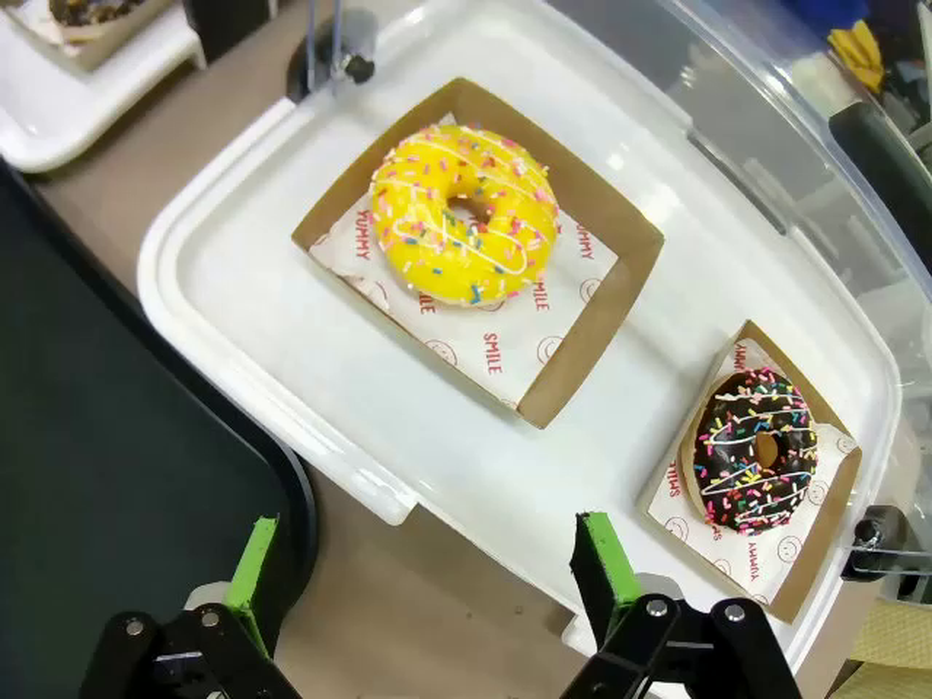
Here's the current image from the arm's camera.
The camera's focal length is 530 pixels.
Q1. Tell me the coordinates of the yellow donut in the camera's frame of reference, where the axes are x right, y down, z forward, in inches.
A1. [-0.1, -1.7, 9.1]

